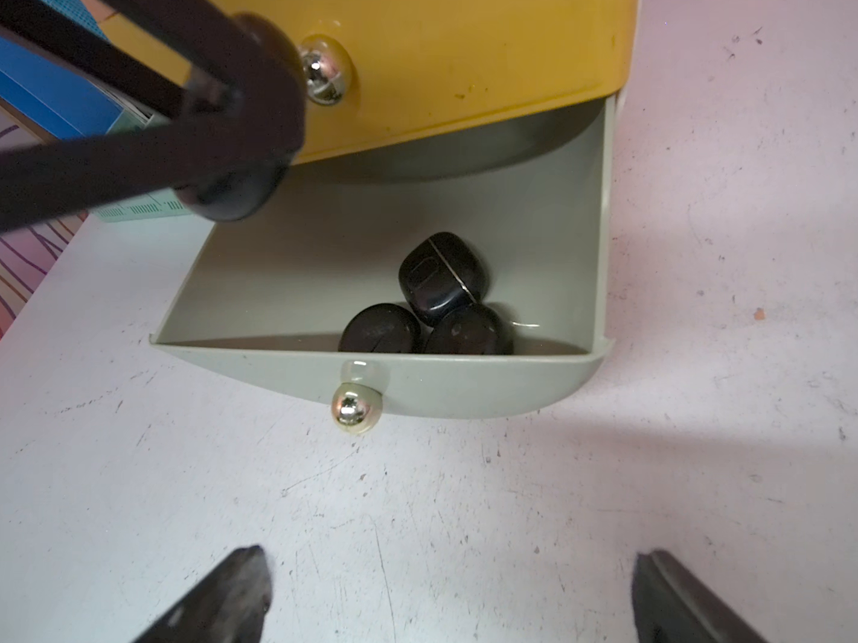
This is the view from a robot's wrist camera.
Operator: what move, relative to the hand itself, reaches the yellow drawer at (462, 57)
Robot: 0.0 centimetres right, 11.0 centimetres up, 12.2 centimetres forward.
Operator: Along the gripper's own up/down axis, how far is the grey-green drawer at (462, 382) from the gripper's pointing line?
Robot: 0.6 centimetres up.
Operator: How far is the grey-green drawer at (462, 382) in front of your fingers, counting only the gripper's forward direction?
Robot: About 7.0 centimetres.
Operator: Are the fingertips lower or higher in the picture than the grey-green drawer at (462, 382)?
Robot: Lower.
